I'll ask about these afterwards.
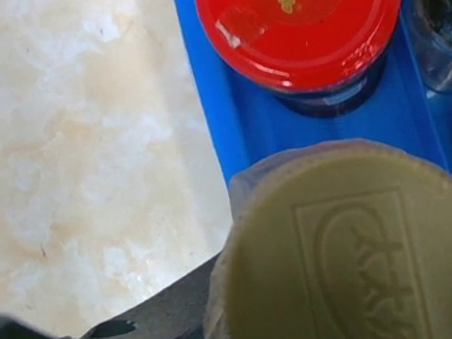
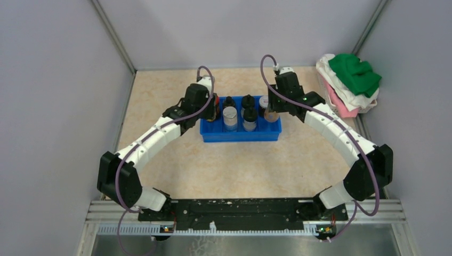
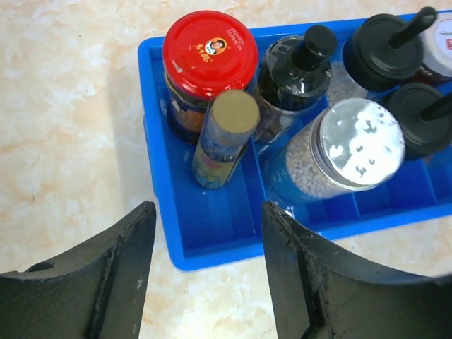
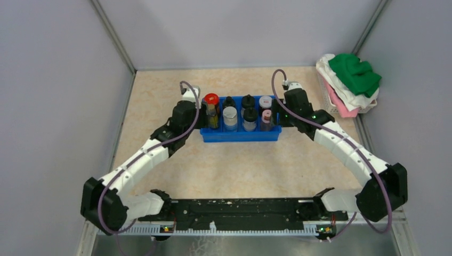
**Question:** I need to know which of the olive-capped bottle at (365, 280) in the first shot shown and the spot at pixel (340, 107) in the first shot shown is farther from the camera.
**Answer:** Looks like the spot at pixel (340, 107) in the first shot shown.

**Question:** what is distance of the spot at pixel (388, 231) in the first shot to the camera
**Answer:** Depth: 8.1 centimeters.

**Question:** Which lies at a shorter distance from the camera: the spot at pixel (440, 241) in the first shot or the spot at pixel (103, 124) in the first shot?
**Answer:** The spot at pixel (440, 241) in the first shot is nearer the lens.

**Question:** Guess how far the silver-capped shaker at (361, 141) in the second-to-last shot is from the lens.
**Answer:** Close to 19.3 centimeters.

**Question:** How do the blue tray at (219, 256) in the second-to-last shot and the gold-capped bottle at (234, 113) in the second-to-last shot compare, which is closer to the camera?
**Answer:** That's the gold-capped bottle.

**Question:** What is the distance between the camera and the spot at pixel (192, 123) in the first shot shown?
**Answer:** 32.8 centimeters from the camera.

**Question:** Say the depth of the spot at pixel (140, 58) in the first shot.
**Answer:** Depth: 33.5 centimeters.

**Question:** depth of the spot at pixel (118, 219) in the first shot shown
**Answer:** I'd say 33.7 centimeters.

